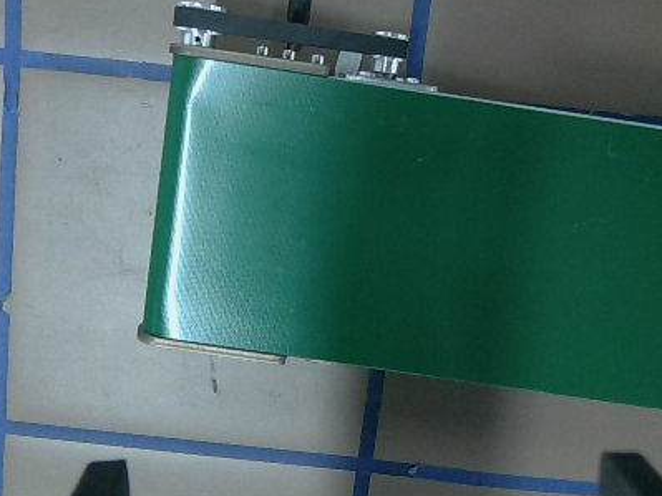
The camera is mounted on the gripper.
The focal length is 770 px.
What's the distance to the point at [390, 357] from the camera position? 419 mm
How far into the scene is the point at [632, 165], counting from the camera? 397 mm
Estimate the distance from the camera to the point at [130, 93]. 456 mm
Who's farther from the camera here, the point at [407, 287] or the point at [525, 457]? The point at [525, 457]
